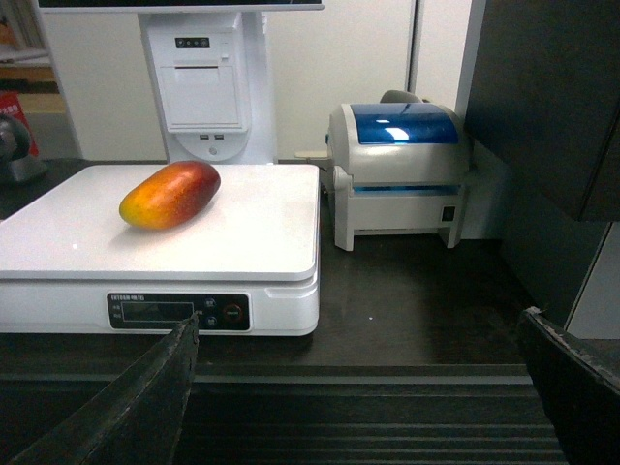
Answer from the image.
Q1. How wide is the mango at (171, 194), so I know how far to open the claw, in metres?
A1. I'd estimate 0.059 metres.

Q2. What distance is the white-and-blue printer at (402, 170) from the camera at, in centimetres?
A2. 48.3 centimetres from the camera.

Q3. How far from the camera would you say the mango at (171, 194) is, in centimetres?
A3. Looks like 39.3 centimetres.

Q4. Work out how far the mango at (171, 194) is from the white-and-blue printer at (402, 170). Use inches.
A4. Somewhere around 10.7 inches.

